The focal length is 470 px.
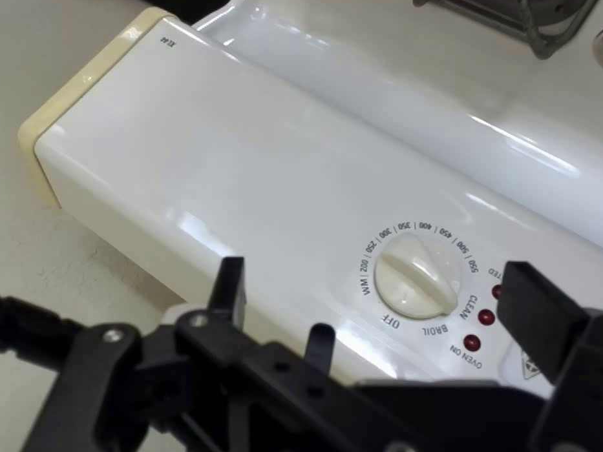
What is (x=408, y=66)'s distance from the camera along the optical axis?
0.43m

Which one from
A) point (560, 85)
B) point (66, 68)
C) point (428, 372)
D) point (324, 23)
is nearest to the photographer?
point (428, 372)

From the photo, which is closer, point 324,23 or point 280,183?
point 280,183

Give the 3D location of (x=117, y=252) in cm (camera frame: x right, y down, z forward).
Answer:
(-19.8, 2.9, 50.2)

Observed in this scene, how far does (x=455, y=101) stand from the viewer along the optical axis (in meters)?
0.42

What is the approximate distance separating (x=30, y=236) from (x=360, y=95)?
385 millimetres

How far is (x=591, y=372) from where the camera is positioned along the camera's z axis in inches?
3.64

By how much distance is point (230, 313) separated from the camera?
0.413 ft

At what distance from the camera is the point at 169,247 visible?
0.31 m

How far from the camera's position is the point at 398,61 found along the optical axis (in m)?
0.43

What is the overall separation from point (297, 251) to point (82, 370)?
205mm

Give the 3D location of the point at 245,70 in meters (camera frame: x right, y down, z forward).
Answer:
(-0.042, -0.116, 0.353)

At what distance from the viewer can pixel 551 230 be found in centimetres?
29.5

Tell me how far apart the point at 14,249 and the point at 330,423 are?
0.54 meters

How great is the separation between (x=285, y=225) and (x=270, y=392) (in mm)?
220

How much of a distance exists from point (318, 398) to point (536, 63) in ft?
1.23

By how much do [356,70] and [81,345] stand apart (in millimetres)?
396

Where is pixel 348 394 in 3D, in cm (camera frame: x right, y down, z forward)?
(0.8, 2.9, 8.3)

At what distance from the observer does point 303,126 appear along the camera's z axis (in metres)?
0.33

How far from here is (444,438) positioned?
0.08 meters

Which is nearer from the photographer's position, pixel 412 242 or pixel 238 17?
pixel 412 242

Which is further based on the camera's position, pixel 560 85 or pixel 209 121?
pixel 560 85

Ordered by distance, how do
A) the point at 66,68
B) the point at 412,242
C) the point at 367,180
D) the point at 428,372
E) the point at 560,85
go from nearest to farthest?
1. the point at 428,372
2. the point at 412,242
3. the point at 367,180
4. the point at 560,85
5. the point at 66,68
